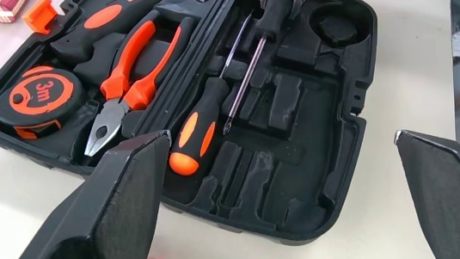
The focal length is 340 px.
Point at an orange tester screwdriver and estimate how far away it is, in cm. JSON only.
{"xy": [124, 98], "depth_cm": 25.1}
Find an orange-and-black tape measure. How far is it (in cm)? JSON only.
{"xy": [32, 108], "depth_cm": 23.8}
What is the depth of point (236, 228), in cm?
20.0
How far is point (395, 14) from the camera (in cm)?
34.0
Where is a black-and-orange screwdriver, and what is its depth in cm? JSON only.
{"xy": [193, 143], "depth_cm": 22.9}
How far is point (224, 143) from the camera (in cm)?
24.2
